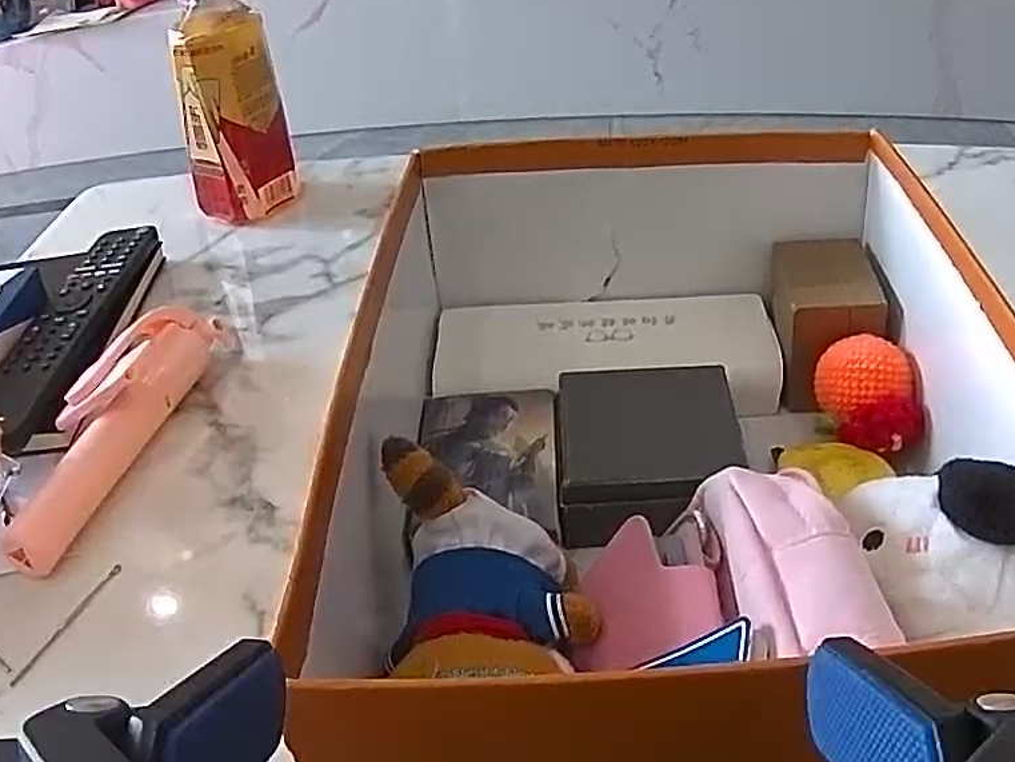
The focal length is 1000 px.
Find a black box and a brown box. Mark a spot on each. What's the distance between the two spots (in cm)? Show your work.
Black box: pixel (640, 437), depth ≈ 39.1 cm
Brown box: pixel (826, 292), depth ≈ 42.2 cm
Difference in the image plane ≈ 10.5 cm
Depth difference = 42.2 - 39.1 = 3.1 cm
Straight-line distance = √(difference in the image plane² + depth difference²) = √(10.5² + 3.1²) = 10.9 cm
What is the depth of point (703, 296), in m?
0.47
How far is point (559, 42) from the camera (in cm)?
178.9
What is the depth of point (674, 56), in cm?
179.3
